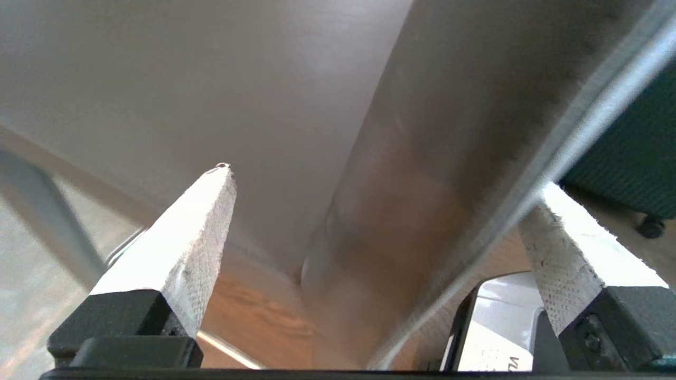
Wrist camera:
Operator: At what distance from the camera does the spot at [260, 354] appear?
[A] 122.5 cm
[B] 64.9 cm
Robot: [B] 64.9 cm
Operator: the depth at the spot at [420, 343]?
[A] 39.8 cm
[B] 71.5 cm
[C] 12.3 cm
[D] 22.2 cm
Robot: [B] 71.5 cm
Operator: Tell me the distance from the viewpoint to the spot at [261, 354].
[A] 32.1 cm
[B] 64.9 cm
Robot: [B] 64.9 cm
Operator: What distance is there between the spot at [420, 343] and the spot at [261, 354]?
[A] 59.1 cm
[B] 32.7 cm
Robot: [B] 32.7 cm
